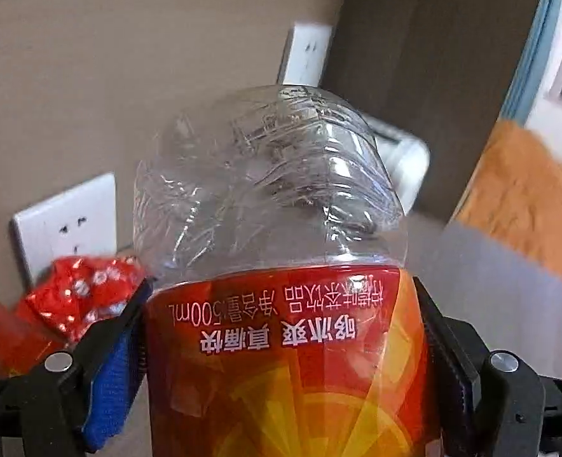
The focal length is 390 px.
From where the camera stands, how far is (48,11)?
0.163m

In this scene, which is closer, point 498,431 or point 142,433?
point 498,431

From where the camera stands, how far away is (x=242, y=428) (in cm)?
7.4

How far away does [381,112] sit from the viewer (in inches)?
18.51

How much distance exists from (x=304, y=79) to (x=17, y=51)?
0.333 metres

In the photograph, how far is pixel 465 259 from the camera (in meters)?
0.436

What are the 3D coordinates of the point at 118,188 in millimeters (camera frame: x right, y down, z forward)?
(-128, -30, 289)

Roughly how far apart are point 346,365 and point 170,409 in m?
0.042

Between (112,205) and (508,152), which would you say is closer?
(112,205)

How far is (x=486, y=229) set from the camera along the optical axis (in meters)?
1.020

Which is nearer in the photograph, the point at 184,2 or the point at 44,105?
the point at 44,105

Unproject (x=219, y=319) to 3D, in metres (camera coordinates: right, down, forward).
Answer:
(-0.014, 0.020, 0.084)

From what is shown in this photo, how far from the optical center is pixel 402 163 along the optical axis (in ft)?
1.267

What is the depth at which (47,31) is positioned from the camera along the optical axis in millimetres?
170

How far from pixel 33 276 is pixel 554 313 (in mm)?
531

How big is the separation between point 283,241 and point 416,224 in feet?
1.357

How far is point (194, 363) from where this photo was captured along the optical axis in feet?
0.273

